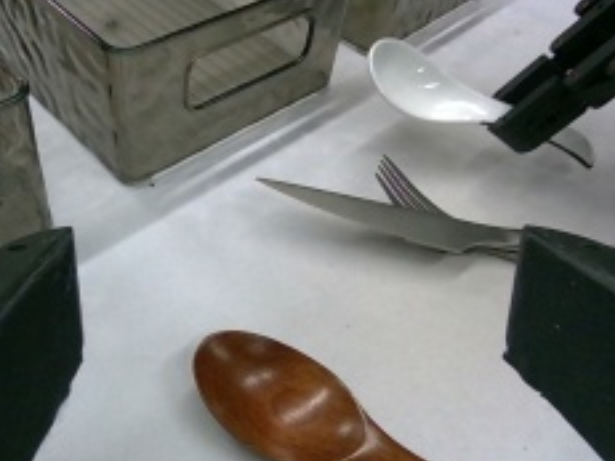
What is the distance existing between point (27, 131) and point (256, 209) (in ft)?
0.37

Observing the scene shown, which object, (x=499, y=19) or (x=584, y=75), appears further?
(x=499, y=19)

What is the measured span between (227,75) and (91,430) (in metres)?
0.18

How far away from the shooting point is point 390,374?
234mm

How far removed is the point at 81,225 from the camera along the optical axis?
0.26 m

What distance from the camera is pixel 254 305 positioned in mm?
244

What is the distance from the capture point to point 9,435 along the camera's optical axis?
6.9 centimetres

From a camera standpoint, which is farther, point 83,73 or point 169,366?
point 83,73

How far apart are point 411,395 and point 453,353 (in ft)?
0.10

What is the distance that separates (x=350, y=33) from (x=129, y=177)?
0.628ft

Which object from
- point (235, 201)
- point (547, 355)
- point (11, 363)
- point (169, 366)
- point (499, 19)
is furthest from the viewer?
point (499, 19)

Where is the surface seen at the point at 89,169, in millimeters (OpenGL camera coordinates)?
(-109, 31, -279)

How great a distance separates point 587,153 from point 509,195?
0.190 feet

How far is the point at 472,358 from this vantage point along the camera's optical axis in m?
0.24

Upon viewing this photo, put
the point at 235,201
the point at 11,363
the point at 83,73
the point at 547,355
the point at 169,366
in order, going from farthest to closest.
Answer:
the point at 235,201 > the point at 83,73 > the point at 169,366 > the point at 547,355 > the point at 11,363

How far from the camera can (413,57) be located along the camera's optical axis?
32.2 cm

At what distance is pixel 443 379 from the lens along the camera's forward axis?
236mm

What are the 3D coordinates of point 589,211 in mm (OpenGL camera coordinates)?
(146, 10, -318)

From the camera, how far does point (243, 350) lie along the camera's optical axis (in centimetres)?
20.7

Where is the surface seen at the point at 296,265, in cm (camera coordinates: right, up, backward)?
(-0.6, -1.6, -26.2)

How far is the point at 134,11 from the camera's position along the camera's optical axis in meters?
0.38

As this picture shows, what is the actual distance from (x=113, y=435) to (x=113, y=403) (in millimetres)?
12
